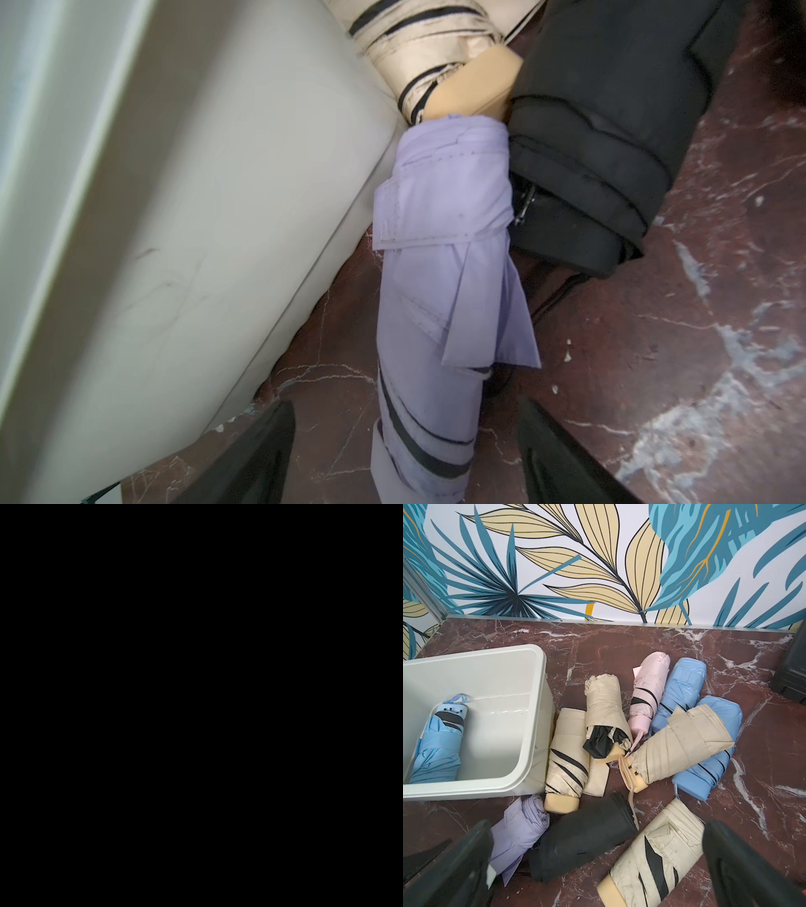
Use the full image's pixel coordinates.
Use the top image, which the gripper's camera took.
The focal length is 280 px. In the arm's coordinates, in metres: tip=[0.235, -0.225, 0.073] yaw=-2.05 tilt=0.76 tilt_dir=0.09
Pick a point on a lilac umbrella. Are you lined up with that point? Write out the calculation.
Lilac umbrella: at (440, 261)
Spot straight below the gripper: (418, 398)
Offset right in the picture: about 0.013 m
Offset up in the picture: about 0.047 m
Picture right, in the arm's axes = (cos(yaw), sin(yaw)) = (cos(-2.05), sin(-2.05)) = (-0.461, -0.887)
Picture up, in the arm's axes = (-sin(yaw), cos(yaw)) = (0.887, -0.461)
Move = offset right * picture right + offset up * picture up = 0.013 * (-0.461, -0.887) + 0.047 * (0.887, -0.461) = (0.036, -0.033) m
Target = tip + move = (0.235, -0.225) + (0.036, -0.033) = (0.271, -0.258) m
Length of the move = sqrt(0.036^2 + (-0.033)^2) = 0.049 m
Lined up (within 0.02 m)? 0.049 >= 0.02, so no
